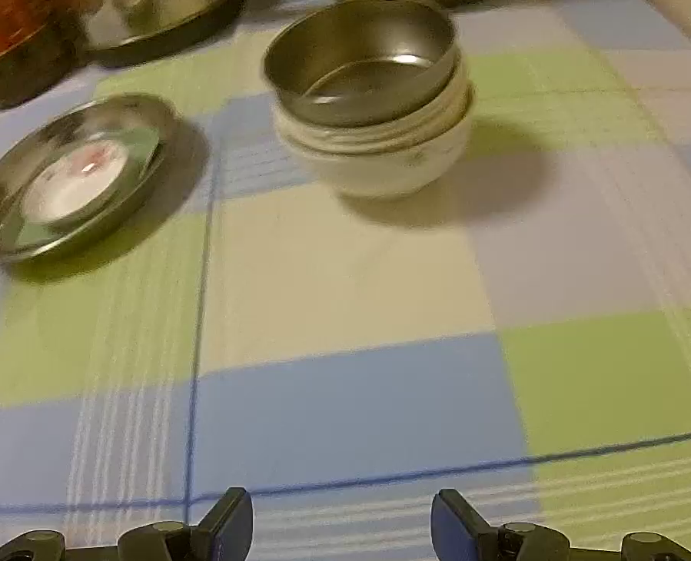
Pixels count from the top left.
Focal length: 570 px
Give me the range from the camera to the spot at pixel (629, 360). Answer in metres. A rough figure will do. 0.27
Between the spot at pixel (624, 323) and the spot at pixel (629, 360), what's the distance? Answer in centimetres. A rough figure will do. 2
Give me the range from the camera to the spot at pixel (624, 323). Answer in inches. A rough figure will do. 11
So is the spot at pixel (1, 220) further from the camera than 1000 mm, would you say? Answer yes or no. no
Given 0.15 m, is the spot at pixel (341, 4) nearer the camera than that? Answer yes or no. no
